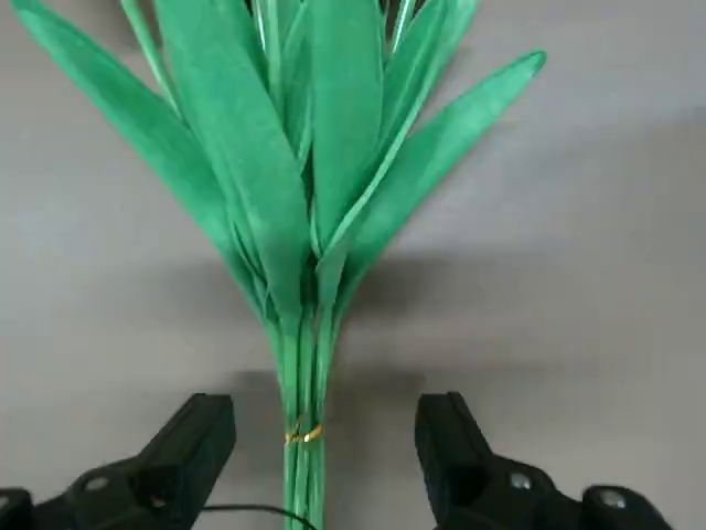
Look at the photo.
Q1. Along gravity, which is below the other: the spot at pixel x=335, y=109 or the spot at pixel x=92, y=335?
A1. The spot at pixel x=92, y=335.

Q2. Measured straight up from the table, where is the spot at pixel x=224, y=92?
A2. Roughly 0.081 metres.

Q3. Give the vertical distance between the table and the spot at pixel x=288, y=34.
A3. Roughly 0.062 metres.

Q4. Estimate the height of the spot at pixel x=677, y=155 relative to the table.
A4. Roughly 0.000 metres.

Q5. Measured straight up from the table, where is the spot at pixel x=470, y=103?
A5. Roughly 0.052 metres.

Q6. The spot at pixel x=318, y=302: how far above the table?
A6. Roughly 0.036 metres.

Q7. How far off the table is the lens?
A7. Roughly 0.191 metres.

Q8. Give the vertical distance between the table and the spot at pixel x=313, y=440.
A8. Roughly 0.023 metres.

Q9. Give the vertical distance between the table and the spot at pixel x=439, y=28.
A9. Roughly 0.046 metres.

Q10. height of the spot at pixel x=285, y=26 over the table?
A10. Roughly 0.062 metres.

